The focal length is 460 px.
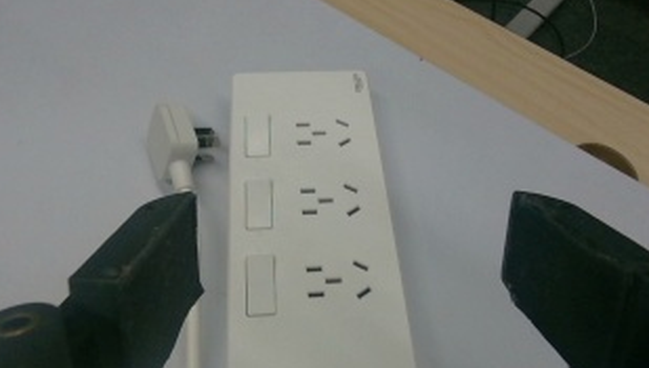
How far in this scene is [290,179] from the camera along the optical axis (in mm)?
248

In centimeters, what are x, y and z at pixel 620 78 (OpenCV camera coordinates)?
(77.3, -27.4, 121.6)

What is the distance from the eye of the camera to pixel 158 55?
32.0 centimetres

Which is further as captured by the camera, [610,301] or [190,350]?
[190,350]

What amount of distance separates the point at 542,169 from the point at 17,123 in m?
0.334

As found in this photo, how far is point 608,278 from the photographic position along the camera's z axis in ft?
0.235

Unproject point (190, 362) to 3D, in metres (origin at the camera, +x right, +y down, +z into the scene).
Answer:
(-0.062, 0.083, 0.208)

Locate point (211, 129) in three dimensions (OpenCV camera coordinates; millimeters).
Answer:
(-70, -34, 281)

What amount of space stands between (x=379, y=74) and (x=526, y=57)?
13.5 cm

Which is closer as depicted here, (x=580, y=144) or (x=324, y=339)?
(x=324, y=339)

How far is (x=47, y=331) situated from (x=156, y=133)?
8.45 inches

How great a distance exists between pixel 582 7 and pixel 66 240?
59.45 inches

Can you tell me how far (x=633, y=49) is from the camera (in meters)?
1.274

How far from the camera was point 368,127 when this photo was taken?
0.884 feet

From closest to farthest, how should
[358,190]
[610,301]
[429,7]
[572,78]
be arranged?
[610,301] → [358,190] → [572,78] → [429,7]

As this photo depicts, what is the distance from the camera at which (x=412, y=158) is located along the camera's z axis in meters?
0.290

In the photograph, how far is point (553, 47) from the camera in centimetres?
125.3

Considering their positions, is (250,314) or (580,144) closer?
(250,314)

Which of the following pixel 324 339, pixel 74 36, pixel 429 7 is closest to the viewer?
pixel 324 339

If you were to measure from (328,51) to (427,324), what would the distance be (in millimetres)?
200

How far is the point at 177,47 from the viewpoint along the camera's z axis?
1.068 feet

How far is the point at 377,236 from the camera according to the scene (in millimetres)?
235

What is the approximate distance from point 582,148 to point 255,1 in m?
0.267
